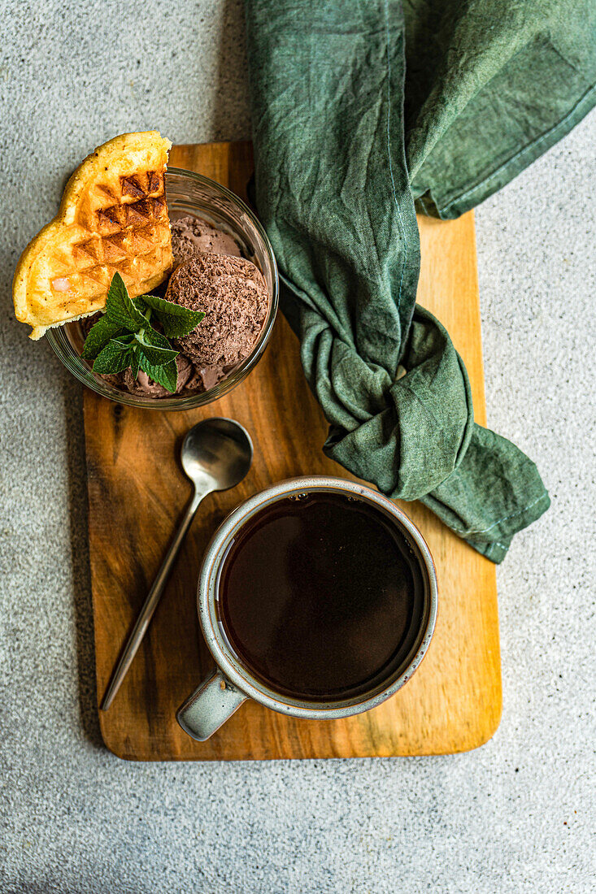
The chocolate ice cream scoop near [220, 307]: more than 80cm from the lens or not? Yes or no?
no
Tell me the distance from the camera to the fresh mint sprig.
33.3cm
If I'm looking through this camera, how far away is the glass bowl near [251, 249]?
38.1cm
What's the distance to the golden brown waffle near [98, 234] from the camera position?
33.1cm
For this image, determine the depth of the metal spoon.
39.0cm
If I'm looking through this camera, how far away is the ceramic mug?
34.6cm
